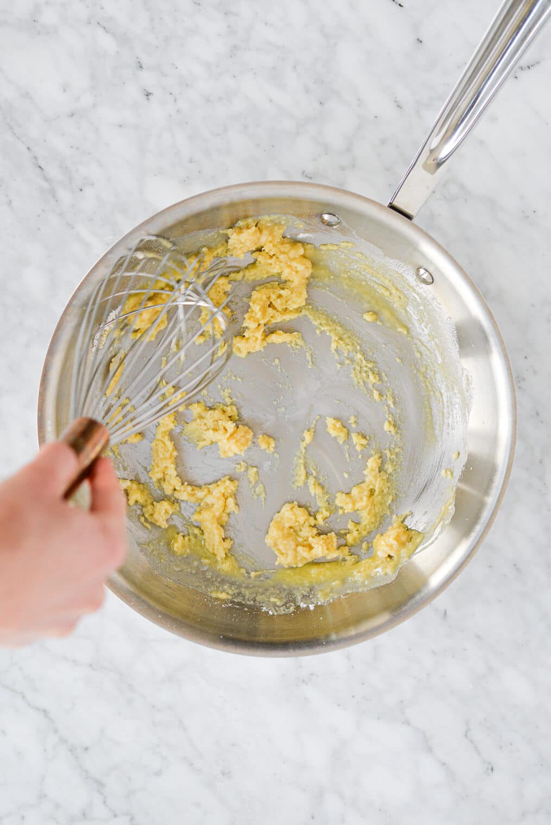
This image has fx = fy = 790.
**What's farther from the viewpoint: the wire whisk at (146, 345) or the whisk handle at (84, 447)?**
Comparing the whisk handle at (84, 447) and the wire whisk at (146, 345), the more distant object is the wire whisk.

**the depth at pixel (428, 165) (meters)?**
Looking through the camera, pixel (428, 165) is about 0.411 meters away.

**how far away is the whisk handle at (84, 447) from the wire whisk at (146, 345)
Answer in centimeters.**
The estimated distance from the whisk handle at (84, 447) to the wire whisk at (146, 345) is 15.8 centimeters.

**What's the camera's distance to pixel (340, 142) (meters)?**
Seen from the camera, pixel (340, 142) lies at a depth of 0.477 meters.

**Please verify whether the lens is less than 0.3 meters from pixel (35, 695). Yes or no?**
no

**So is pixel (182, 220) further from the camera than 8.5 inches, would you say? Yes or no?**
yes

